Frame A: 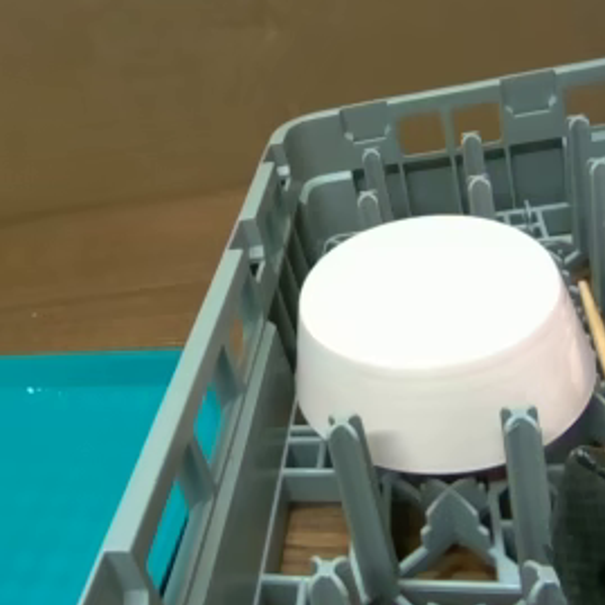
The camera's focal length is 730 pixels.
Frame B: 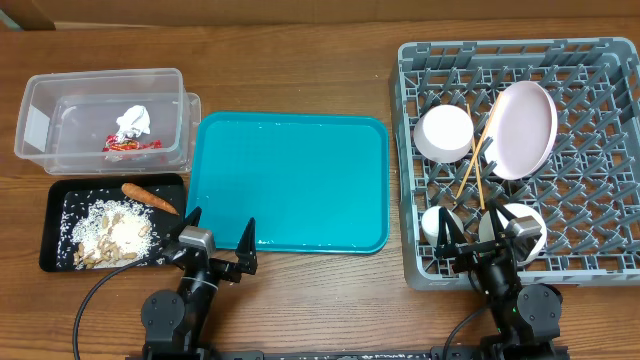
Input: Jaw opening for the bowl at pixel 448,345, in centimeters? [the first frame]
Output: about 10.6 centimeters
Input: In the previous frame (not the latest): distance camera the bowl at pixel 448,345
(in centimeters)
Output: about 24.7 centimeters
